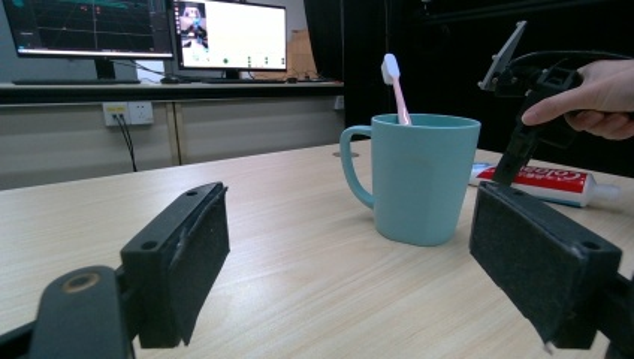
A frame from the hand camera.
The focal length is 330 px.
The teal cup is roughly 11.0cm across.
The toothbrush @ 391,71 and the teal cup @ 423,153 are 12.1cm apart.
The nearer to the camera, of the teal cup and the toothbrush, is the teal cup.
